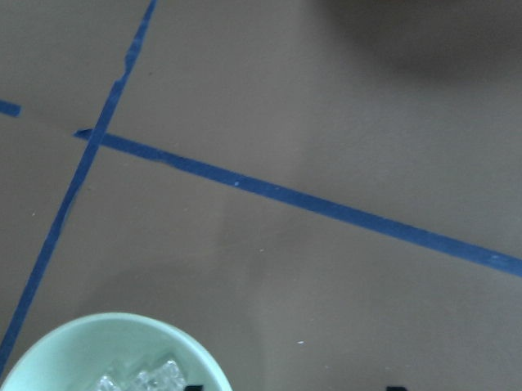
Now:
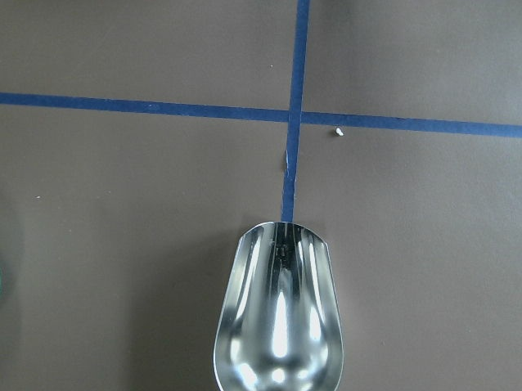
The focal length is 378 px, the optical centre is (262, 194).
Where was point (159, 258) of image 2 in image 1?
out of view
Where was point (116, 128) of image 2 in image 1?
[441, 276]
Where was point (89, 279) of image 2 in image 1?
out of view
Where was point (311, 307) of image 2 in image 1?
out of view
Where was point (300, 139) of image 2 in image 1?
out of view
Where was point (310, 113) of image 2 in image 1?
out of view
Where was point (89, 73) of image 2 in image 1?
[415, 192]
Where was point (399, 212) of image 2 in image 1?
out of view
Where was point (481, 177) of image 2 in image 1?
out of view
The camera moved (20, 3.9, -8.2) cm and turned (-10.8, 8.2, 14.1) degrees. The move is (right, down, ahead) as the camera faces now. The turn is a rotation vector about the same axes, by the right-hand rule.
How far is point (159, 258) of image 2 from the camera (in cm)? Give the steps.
In image 1: out of view, so can't triangulate
Depth ≈ 32.2 cm
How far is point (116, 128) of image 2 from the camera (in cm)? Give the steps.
In image 1: (441, 276)
Lens distortion: small
Without the rotation = (441, 276) rotated by (10.8, -8.2, -14.1) degrees = (382, 165)
Parallax in x = 382 − 116 = 266 px
Pixels from centre = 382 − 262 = 120 px
Depth = (focal length × move right − pixels from centre × move ahead) / parallax = (378 × 20 − 120 × (-8.2)) / 266 = (7560 − (-984)) / 266 = 8544 / 266 = 32.1 cm
